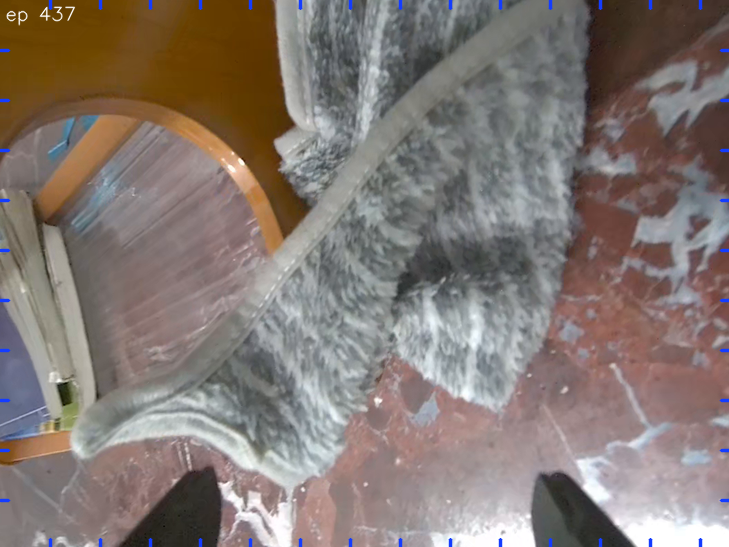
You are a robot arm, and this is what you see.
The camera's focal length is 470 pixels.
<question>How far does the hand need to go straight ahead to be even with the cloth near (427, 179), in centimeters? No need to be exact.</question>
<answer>5cm.</answer>
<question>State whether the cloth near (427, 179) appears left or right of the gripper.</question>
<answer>Right.</answer>
